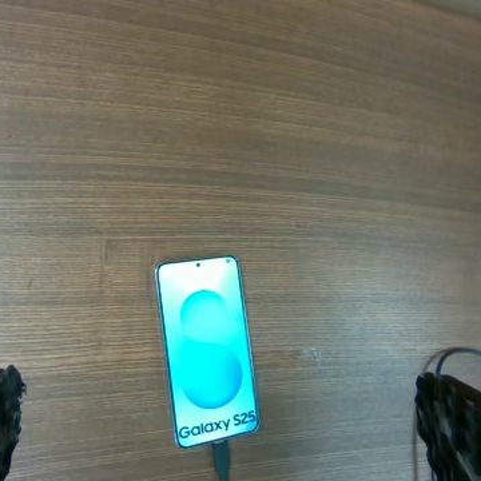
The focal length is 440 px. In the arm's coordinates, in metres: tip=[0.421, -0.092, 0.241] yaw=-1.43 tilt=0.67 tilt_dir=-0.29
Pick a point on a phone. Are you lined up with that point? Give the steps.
Phone: pixel (201, 289)
Spot straight below the gripper: (120, 330)
Gap right in the image: about 0.061 m
Gap up in the image: about 0.033 m
Image right, in the arm's axes = (cos(yaw), sin(yaw)) = (cos(-1.43), sin(-1.43)) = (0.140, -0.990)
Image up, in the arm's axes = (-sin(yaw), cos(yaw)) = (0.990, 0.140)
Move = gap right * image right + gap up * image up = 0.061 * (0.140, -0.990) + 0.033 * (0.990, 0.140) = (0.041, -0.056) m
Goal = tip + move = (0.421, -0.092) + (0.041, -0.056) = (0.462, -0.148) m
Length of the move = sqrt(0.041^2 + (-0.056)^2) = 0.069 m
Lined up (within 0.02 m)? 0.069 >= 0.02, so no
